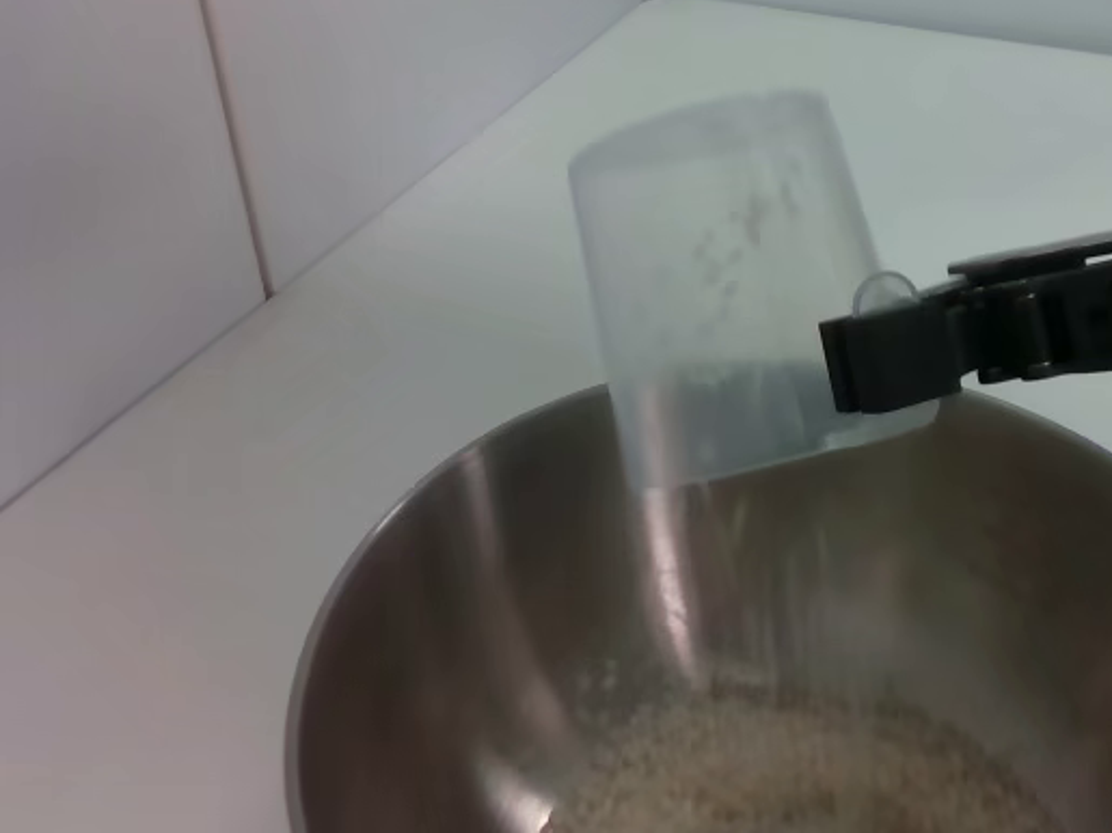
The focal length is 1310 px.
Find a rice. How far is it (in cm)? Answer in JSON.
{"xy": [799, 769], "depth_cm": 36.4}
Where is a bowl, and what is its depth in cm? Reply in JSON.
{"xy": [430, 618], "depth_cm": 32.7}
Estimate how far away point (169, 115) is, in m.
0.49
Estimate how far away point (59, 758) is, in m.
0.38
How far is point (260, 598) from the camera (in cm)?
42.6
